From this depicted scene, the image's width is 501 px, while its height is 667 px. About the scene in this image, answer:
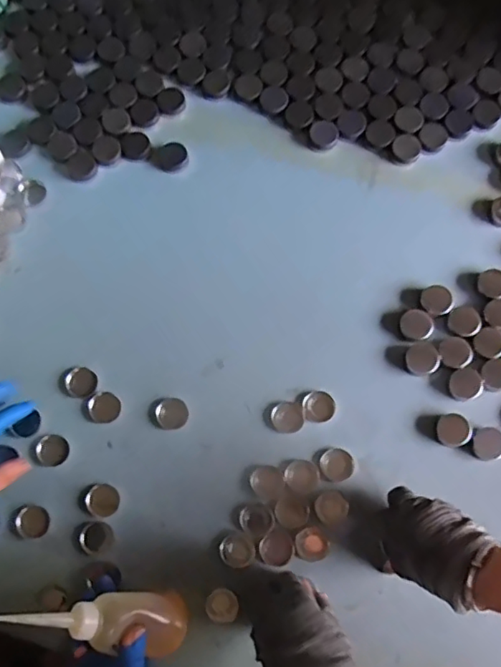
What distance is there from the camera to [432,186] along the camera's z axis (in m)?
0.690

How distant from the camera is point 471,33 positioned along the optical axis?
0.733 m

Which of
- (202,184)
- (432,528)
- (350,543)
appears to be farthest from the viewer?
(202,184)

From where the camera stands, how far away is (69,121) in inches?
27.51

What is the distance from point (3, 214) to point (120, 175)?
0.463 ft

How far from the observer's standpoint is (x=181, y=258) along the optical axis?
645 mm

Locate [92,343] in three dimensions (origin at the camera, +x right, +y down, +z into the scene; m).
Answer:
(-0.174, 0.012, 0.619)

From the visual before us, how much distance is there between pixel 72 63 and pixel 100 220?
0.698 ft

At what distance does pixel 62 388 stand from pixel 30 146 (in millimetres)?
294

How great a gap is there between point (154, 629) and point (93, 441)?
20.3 centimetres

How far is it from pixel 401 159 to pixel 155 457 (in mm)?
442

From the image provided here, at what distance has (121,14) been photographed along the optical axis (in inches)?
29.37

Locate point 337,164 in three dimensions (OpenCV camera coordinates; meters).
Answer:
(0.100, -0.193, 0.693)

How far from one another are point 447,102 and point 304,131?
0.564 feet

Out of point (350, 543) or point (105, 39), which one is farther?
point (105, 39)

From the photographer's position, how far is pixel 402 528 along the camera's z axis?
0.503 metres

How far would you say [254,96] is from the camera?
0.713m

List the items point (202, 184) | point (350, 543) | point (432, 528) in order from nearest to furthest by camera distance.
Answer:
point (432, 528) → point (350, 543) → point (202, 184)

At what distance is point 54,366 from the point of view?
60.9 centimetres

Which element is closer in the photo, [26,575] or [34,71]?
[26,575]

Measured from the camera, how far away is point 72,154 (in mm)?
689

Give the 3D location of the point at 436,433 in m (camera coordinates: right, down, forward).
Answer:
(0.194, 0.106, 0.593)

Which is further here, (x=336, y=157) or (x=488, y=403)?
(x=336, y=157)
